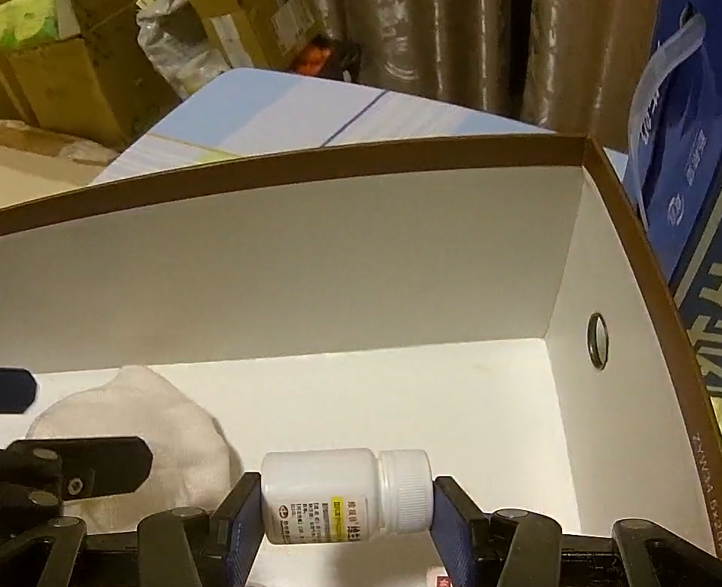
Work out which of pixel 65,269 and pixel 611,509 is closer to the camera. I'd say pixel 611,509.
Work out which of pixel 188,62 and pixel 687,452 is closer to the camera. I'd say pixel 687,452.
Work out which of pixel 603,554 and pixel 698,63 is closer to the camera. I'd say pixel 603,554.
